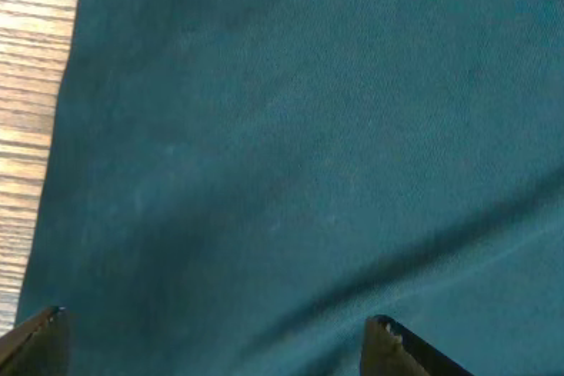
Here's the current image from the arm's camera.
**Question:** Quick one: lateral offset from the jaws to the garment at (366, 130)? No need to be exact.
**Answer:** 6 cm to the right, roughly.

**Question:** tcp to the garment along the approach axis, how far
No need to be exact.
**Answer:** Roughly 11 cm.

